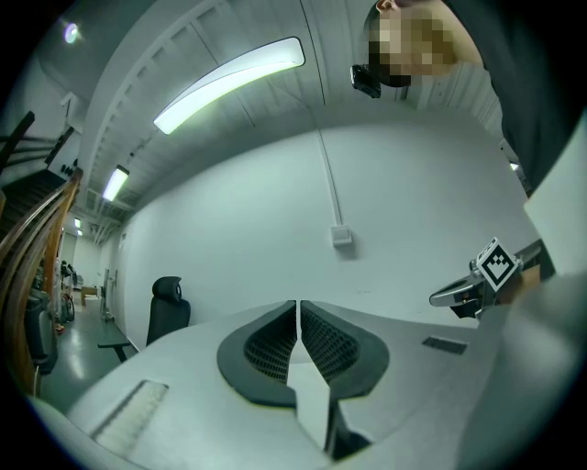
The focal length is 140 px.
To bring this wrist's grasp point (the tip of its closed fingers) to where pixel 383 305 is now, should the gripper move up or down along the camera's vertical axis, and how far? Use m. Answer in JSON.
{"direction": "down", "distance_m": 0.258}

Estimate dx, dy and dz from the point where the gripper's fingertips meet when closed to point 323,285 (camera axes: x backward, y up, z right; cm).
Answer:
(-49.3, -18.3, 12.0)

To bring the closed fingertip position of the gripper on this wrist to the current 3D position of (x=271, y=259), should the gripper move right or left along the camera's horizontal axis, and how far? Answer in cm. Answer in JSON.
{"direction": "left", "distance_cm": 13.4}

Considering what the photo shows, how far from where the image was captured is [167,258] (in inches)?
38.27

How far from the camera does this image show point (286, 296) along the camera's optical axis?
0.634 metres

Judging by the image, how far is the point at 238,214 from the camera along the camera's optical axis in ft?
2.791

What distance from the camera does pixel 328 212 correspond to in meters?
0.691

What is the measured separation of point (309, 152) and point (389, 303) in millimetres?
964

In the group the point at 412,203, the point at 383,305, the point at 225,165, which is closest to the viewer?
the point at 383,305

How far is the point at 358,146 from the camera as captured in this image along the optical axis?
757 mm

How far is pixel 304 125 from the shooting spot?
0.941 metres

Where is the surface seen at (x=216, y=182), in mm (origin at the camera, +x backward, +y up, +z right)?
(-1021, 433, -651)

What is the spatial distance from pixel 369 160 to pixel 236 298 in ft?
3.651

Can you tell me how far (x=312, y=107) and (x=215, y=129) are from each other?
98.2cm

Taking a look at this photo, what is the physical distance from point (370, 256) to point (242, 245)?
0.679m

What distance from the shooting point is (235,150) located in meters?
1.090

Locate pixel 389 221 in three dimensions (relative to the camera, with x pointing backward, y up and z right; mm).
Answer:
(-597, 61, 457)

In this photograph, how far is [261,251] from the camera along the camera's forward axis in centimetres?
73.3

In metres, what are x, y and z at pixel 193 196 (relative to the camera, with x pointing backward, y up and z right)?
(-1.075, 0.342, -0.933)

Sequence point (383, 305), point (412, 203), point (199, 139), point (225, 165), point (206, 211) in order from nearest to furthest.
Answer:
point (383, 305)
point (412, 203)
point (206, 211)
point (225, 165)
point (199, 139)

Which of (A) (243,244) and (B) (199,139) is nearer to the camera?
(A) (243,244)

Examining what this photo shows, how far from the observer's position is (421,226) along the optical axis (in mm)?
543

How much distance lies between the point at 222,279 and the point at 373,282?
2.671ft

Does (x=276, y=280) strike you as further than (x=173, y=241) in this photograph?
No

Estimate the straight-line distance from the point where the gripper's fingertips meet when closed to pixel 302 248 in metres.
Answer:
0.569

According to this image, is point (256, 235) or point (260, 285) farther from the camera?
point (256, 235)

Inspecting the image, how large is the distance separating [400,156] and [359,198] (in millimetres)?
431
